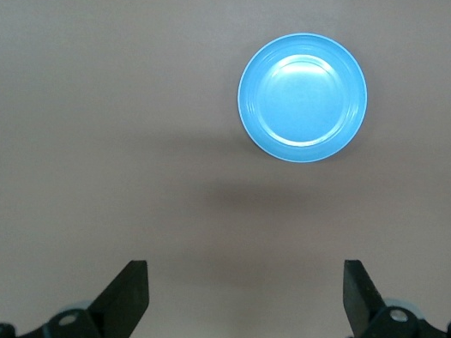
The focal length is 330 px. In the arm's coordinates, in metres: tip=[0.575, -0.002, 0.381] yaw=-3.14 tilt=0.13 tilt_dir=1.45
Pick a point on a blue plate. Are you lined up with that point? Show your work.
Blue plate: at (302, 90)
Spot straight below the gripper: (264, 129)
Gap right in the picture ≈ 0.060 m
Gap up in the picture ≈ 0.061 m
Picture right, in the arm's axes = (cos(yaw), sin(yaw)) = (cos(-3.14), sin(-3.14)) = (-1.000, -0.002)
Picture up, in the arm's axes = (-sin(yaw), cos(yaw)) = (0.002, -1.000)
Move = gap right * picture right + gap up * picture up = 0.060 * (-1.000, -0.002) + 0.061 * (0.002, -1.000) = (-0.060, -0.061) m
Target = tip + move = (0.575, -0.002) + (-0.060, -0.061) = (0.515, -0.063) m
Length of the move = sqrt((-0.060)^2 + (-0.061)^2) = 0.086 m
Lined up (within 0.02 m)? 0.086 >= 0.02, so no
